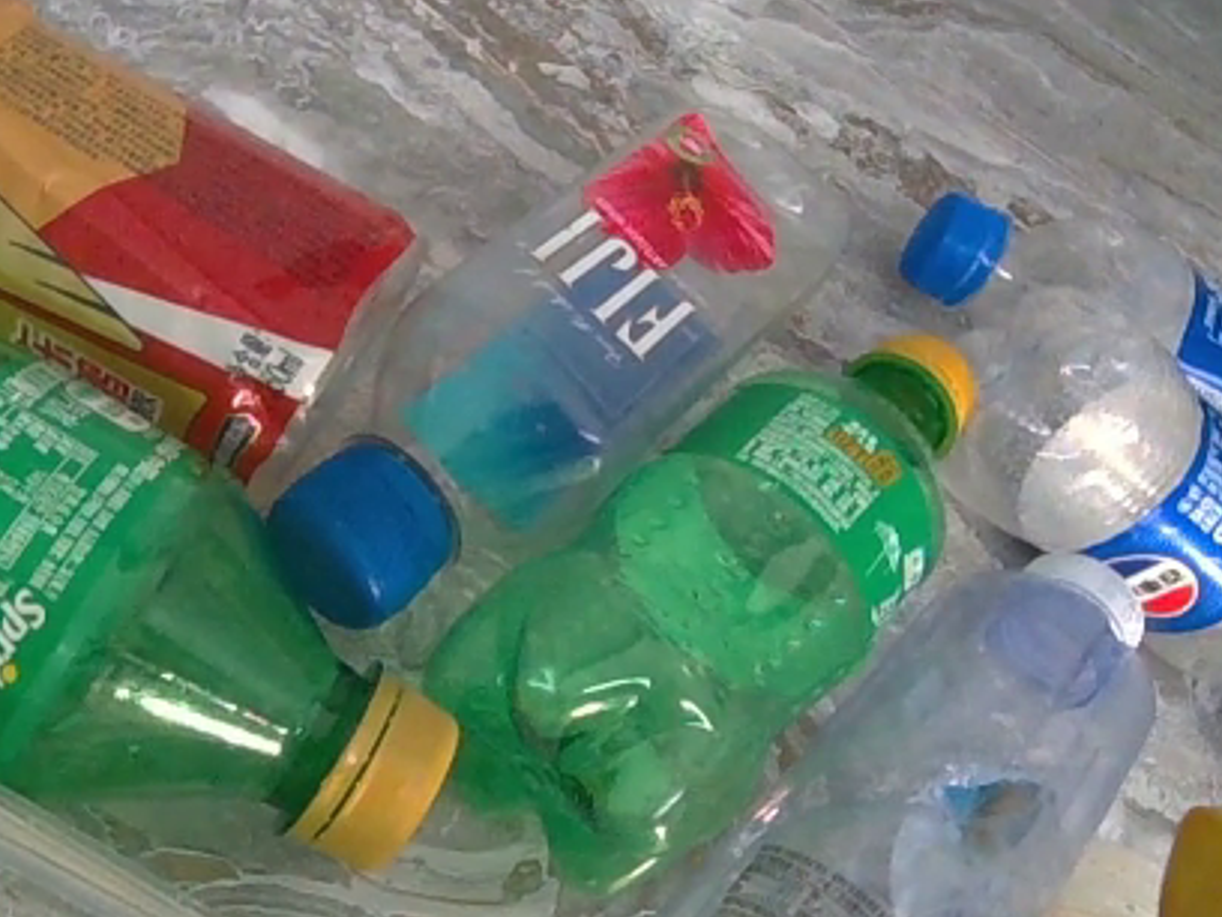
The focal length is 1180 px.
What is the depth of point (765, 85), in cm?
38.3
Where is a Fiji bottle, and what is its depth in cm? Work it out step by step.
Position in the image: (546, 364)
Opposite edges: (446, 277), (634, 462)
Size in pixels = sqrt((634 - 446)^2 + (462 - 277)^2) = 264 px
Physical size: about 5.2 cm
Depth = focal length * physical size / size in pixels = 1180 * 5.2 / 264 = 23.2 cm
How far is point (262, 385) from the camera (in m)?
0.200
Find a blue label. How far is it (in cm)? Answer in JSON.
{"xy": [1217, 543], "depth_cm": 29.1}
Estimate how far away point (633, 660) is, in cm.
20.4
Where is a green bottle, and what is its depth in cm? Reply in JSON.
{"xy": [627, 678], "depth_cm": 20.2}
